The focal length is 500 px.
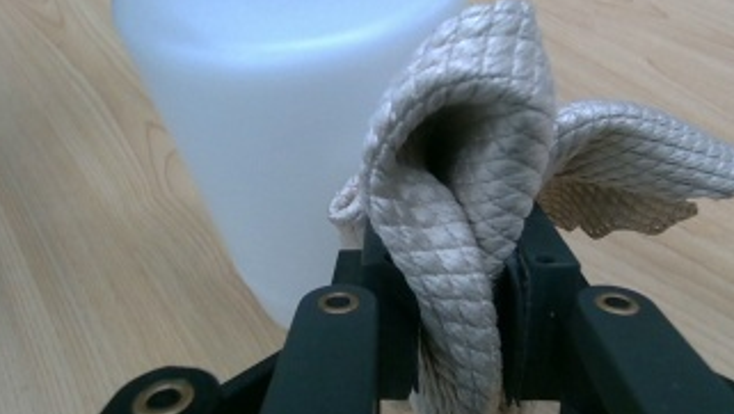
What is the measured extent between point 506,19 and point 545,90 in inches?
0.46

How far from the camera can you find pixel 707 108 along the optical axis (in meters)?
0.24

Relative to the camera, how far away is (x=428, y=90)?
0.224ft

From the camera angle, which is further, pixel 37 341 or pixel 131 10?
pixel 37 341

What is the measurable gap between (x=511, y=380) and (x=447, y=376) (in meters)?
0.01

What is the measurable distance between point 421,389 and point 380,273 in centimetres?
2.3

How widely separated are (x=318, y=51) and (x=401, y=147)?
37 mm

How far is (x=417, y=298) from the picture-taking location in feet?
0.26

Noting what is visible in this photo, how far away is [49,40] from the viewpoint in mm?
334

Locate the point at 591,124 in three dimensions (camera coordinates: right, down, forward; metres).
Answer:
(0.040, -0.015, 0.086)

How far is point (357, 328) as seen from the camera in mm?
66

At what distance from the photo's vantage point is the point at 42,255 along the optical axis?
0.22 meters

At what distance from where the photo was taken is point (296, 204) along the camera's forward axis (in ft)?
0.40

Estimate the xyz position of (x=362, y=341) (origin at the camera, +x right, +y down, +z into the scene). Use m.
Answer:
(0.000, 0.017, 0.063)

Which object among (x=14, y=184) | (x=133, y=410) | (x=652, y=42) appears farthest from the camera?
(x=652, y=42)

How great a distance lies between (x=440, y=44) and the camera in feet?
0.23

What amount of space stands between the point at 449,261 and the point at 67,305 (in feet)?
0.61

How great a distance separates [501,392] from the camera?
8.1 centimetres

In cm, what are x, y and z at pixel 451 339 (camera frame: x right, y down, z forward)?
(1.3, 2.0, 7.6)

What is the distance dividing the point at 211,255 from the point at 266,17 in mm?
130

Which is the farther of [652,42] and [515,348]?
[652,42]

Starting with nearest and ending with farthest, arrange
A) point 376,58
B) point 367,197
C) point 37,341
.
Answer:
point 367,197
point 376,58
point 37,341
